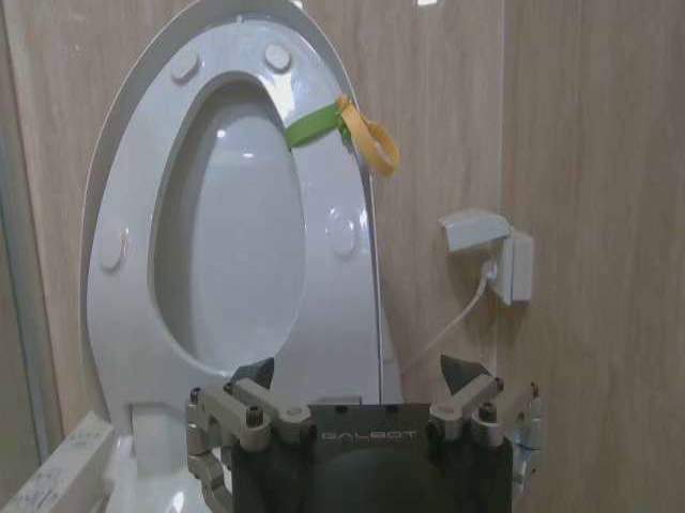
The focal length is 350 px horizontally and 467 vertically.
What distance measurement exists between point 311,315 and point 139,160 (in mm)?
280

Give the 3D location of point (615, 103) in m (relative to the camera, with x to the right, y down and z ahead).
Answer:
(0.359, -0.161, 0.456)

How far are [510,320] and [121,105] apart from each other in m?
0.75

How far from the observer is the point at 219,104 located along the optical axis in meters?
0.48

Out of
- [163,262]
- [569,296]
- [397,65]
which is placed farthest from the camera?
[397,65]

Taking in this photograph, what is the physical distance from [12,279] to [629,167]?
1139mm

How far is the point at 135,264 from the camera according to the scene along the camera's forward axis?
0.42 metres

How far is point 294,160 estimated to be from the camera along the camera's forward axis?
0.43 m

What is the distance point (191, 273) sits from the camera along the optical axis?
46.8cm

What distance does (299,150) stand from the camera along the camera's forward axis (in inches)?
17.10

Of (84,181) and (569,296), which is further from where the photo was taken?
(84,181)

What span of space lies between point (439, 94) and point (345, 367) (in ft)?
1.68

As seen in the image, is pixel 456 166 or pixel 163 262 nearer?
pixel 163 262

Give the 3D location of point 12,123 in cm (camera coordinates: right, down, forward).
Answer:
(-72.7, -23.0, 74.6)

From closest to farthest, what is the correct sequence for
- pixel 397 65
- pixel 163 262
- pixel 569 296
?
1. pixel 163 262
2. pixel 569 296
3. pixel 397 65

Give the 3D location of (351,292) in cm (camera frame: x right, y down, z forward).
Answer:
(0.6, 2.4, 38.7)

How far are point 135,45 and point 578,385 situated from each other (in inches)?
38.47

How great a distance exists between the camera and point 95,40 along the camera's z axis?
0.73 m

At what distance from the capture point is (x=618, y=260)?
462 mm

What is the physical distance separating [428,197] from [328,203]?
369mm

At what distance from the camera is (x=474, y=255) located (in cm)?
72.9

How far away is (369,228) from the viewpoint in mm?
398

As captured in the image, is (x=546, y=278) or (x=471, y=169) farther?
(x=471, y=169)
